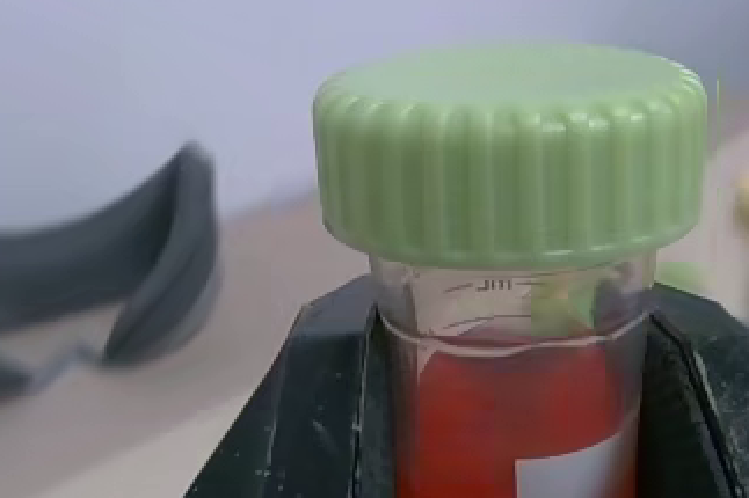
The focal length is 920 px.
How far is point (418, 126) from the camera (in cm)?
6.6
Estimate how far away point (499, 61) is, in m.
0.08
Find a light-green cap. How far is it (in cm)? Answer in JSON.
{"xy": [508, 156], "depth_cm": 6.4}
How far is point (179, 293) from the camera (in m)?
0.46
